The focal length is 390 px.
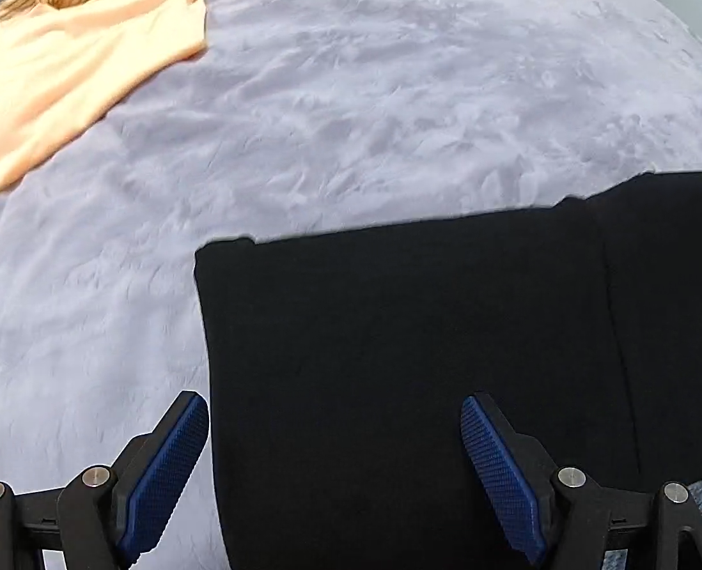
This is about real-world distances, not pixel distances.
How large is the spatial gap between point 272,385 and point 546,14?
0.54 meters

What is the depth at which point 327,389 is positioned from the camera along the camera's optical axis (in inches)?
6.20

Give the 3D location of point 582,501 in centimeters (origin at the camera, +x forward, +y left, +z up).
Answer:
(6.3, -4.9, -4.5)

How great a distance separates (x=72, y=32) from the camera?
407 mm

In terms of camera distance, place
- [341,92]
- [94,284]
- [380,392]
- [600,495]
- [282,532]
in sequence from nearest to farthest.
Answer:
1. [600,495]
2. [282,532]
3. [380,392]
4. [94,284]
5. [341,92]

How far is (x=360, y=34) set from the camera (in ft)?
1.22

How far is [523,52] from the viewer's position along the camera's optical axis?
13.52 inches

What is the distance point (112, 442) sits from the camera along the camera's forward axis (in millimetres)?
190

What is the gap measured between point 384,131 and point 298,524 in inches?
10.63

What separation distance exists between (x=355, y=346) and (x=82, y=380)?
18.7 centimetres

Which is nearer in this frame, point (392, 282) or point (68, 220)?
point (392, 282)

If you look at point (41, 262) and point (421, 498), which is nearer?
point (421, 498)

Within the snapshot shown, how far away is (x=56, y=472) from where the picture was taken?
0.18 m

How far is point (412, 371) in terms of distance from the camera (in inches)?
6.26

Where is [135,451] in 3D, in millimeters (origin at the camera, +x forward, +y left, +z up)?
(80, 52, -41)

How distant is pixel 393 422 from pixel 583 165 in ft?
0.83

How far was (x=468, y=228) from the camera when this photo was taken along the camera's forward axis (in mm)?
197

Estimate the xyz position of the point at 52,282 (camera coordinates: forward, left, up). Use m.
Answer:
(0.254, 0.241, 0.002)

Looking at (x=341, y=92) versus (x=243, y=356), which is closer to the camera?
(x=243, y=356)

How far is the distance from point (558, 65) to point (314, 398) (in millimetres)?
405

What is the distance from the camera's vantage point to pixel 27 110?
1.129ft

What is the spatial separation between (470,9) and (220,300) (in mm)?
460

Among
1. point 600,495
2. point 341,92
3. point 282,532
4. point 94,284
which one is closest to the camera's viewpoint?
point 600,495
